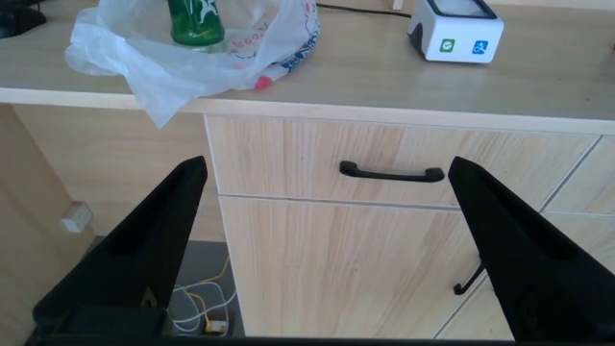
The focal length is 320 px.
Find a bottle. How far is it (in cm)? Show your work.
Position in the image: (197, 32)
Opposite edges: (172, 26), (222, 26)
Apparent size = 222 - 172 = 50 px
True size ≈ 6.0 cm
Depth = focal length * true size / apparent size = 320 * 6.0 / 50 = 38.4 cm
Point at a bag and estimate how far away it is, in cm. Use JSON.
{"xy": [122, 44], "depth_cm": 26.3}
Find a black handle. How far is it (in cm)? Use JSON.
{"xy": [434, 176], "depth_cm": 38.5}
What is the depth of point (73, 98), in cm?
33.5
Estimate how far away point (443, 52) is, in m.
0.423
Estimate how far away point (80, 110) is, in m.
0.877
